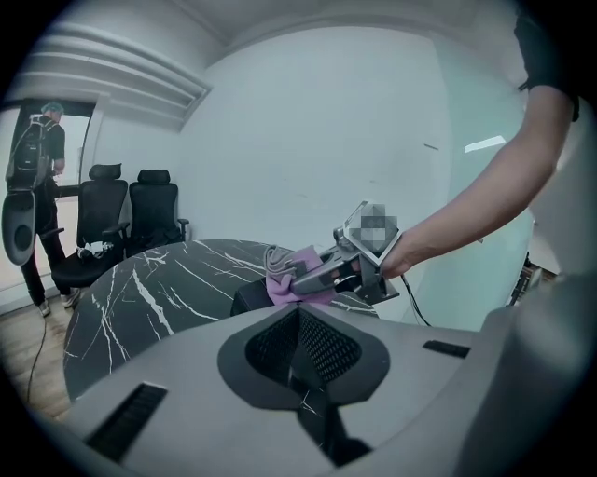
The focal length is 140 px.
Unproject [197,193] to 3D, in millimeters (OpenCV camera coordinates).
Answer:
(-938, -407, 1122)

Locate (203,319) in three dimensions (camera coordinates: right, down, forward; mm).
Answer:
(-189, 166, 229)

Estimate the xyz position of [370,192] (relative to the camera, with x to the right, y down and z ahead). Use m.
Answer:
(0.366, -0.224, 0.646)

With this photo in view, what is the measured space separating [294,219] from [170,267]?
637mm

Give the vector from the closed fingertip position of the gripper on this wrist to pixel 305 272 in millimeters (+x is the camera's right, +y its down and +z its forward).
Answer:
(5, 8, 126)

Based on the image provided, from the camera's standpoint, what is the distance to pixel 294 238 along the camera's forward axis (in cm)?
83.9

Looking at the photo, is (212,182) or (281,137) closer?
(281,137)

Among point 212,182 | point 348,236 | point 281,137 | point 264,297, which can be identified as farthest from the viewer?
point 212,182

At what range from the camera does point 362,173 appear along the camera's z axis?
645 millimetres

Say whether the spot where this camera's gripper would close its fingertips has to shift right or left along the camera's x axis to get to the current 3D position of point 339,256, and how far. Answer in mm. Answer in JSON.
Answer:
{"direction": "right", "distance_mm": 56}

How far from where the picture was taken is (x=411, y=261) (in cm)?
18.0

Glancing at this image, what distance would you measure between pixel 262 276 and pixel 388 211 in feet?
2.12

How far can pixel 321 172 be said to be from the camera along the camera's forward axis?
718 mm

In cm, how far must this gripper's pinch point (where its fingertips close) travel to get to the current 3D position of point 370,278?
12.0

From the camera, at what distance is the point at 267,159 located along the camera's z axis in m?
0.82

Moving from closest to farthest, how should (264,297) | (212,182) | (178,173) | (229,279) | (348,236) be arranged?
(348,236) < (264,297) < (229,279) < (212,182) < (178,173)

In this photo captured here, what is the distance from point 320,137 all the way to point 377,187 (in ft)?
1.36

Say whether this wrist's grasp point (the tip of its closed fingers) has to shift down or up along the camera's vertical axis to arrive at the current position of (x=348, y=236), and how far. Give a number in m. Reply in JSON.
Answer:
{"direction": "up", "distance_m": 0.054}

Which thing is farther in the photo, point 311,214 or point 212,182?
point 212,182

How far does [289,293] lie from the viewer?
0.763 ft

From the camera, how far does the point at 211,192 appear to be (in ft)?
3.43

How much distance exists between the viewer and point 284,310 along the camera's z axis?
3.76 inches

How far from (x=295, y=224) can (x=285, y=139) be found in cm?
52.5

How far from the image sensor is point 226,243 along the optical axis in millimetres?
615

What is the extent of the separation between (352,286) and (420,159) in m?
0.76

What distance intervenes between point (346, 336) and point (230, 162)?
3.879 feet
